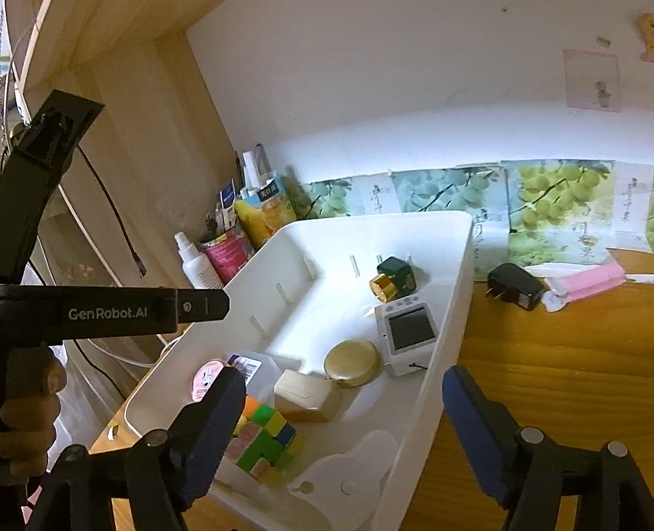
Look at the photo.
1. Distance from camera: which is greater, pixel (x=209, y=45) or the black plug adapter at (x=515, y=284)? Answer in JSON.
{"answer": "pixel (x=209, y=45)"}
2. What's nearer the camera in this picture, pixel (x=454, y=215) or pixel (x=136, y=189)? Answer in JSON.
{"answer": "pixel (x=454, y=215)"}
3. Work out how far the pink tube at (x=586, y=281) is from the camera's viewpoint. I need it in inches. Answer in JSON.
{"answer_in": 9.7}
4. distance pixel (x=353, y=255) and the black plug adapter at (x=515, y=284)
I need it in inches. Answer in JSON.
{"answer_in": 7.8}
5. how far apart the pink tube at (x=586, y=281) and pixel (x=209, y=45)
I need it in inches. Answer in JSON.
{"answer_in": 24.1}
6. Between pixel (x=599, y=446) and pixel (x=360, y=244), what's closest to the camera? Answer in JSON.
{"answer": "pixel (x=599, y=446)"}
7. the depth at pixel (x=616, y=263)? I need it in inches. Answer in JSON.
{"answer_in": 10.4}
